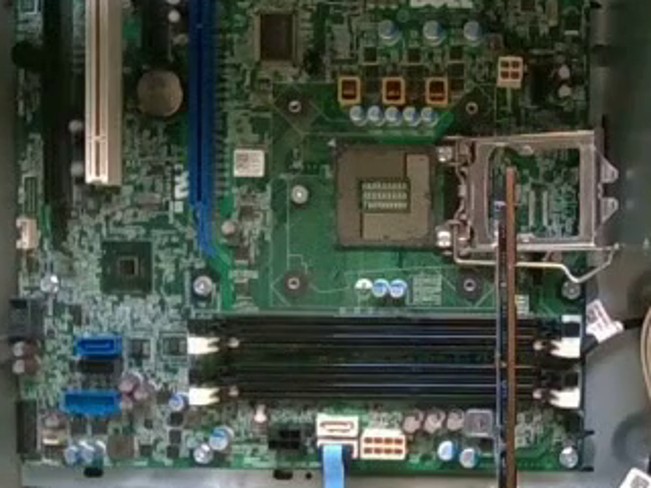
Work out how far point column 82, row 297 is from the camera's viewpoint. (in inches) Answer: 14.3 in
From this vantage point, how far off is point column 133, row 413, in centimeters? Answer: 36.0 cm
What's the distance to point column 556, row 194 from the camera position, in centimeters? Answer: 33.2 cm
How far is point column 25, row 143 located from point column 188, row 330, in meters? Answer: 0.106 m
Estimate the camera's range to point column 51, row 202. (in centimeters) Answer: 36.3 cm
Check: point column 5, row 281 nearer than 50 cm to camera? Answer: yes
